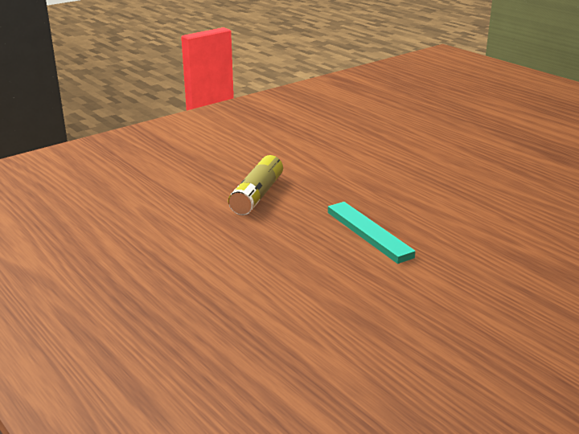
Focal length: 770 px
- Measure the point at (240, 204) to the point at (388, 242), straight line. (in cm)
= 11
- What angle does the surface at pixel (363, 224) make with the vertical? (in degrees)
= 89
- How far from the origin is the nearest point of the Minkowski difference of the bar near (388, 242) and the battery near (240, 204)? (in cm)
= 5
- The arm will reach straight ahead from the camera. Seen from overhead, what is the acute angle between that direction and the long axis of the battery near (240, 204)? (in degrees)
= 19
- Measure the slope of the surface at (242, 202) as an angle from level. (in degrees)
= 90
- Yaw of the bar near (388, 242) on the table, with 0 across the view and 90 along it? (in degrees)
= 59
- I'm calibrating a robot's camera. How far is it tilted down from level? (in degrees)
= 28
